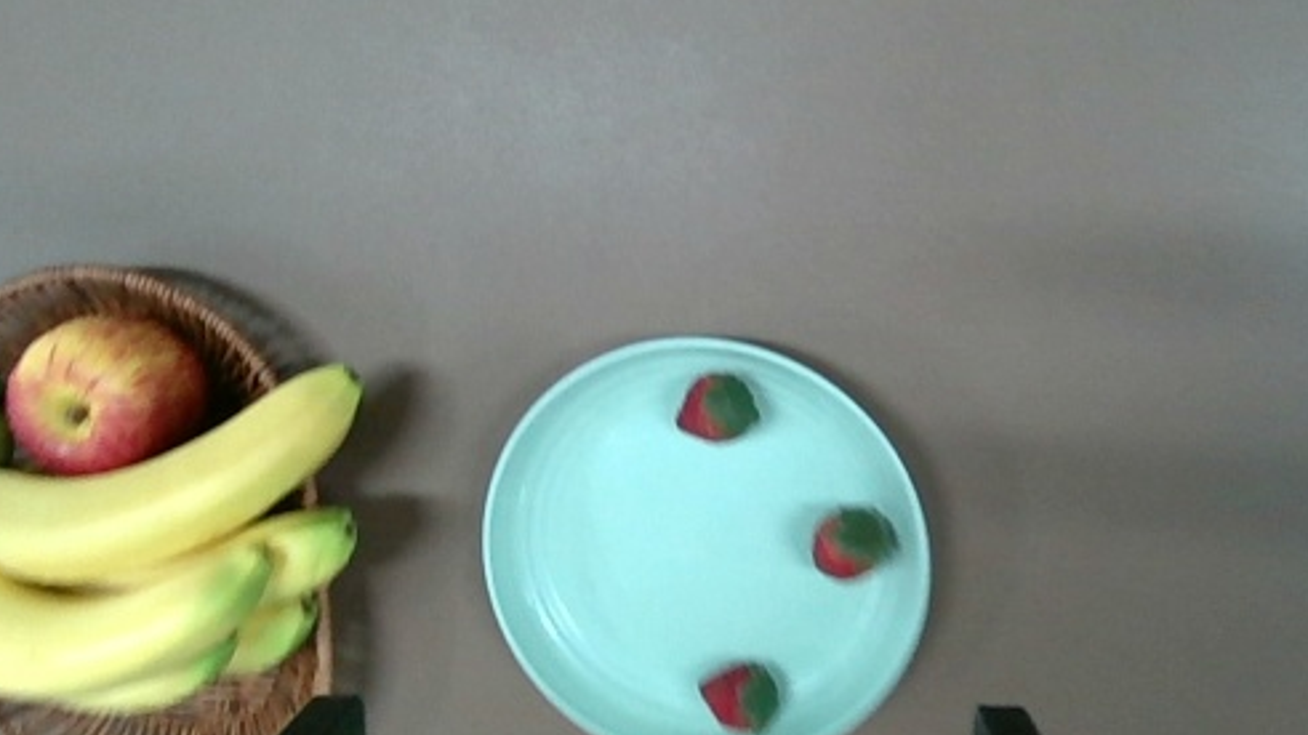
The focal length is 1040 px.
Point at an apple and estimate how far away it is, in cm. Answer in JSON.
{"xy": [105, 392], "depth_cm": 42.9}
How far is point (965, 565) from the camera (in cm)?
46.2
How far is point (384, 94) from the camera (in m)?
0.46
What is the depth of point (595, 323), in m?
0.47
